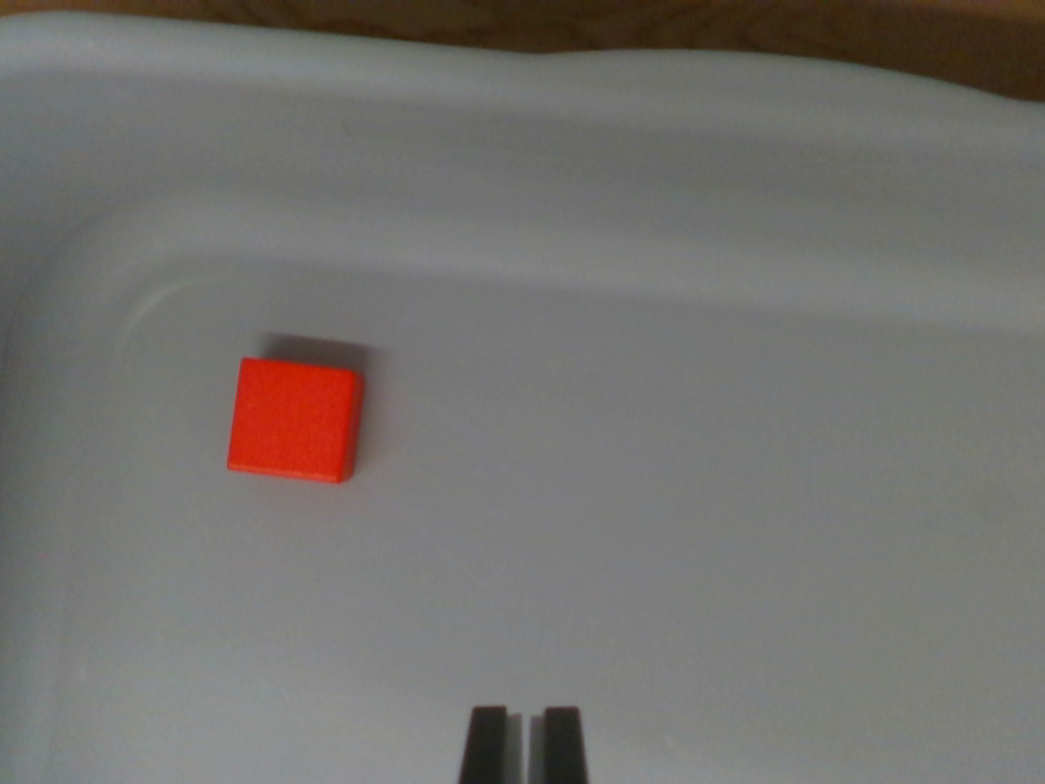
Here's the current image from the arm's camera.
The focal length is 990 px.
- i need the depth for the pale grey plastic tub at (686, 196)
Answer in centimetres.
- It's 36.0 cm away.
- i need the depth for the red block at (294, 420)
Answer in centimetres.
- It's 38.4 cm away.
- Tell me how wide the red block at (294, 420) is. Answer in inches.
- 1.9 in, roughly.
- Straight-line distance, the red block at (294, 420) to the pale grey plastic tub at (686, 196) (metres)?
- 0.170 m
